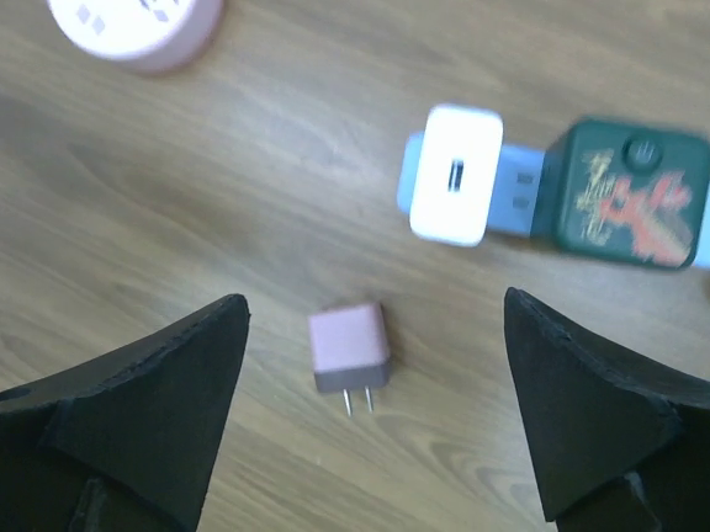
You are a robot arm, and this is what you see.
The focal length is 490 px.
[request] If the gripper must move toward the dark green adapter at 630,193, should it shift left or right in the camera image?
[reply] right
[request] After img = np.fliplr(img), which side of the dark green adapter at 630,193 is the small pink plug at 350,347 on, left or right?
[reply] right
